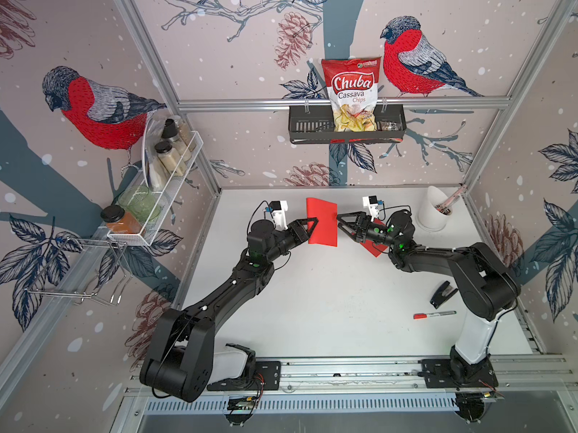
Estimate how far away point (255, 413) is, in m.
0.696
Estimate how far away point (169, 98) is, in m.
0.908
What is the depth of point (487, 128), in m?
1.069
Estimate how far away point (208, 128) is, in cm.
105.9
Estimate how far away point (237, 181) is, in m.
1.251
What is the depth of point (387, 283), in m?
0.934
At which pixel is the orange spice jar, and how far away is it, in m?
(118, 220), 0.604 m
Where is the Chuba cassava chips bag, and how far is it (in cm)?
(352, 82), 80.9 cm
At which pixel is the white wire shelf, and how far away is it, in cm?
(146, 211), 67.1 cm
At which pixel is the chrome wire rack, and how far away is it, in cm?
(94, 271), 65.4 cm
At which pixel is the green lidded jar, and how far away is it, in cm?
(139, 203), 71.9 cm
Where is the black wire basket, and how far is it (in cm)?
(308, 124), 95.6 cm
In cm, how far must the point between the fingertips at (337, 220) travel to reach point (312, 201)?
10.2
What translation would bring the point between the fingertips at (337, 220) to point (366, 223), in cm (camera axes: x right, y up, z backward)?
8.2, -0.7, 6.3
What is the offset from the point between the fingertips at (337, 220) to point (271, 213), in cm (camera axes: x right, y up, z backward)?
-19.2, 2.4, 9.1
